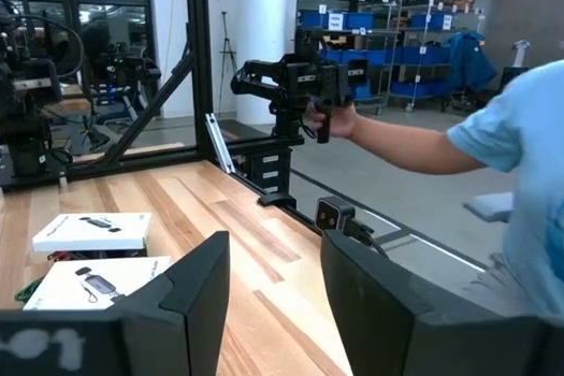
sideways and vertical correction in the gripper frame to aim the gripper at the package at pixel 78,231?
left 0.199 m; down 0.124 m

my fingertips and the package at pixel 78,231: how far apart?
about 0.341 m

